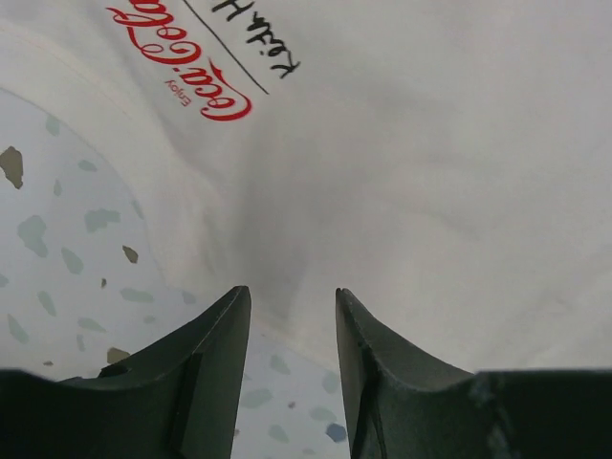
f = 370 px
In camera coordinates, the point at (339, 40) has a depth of 16 centimetres.
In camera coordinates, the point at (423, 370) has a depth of 7 centimetres.
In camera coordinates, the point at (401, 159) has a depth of 18 centimetres.
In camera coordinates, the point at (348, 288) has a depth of 20 centimetres.
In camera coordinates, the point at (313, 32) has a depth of 16 centimetres.
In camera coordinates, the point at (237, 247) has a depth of 19 centimetres.
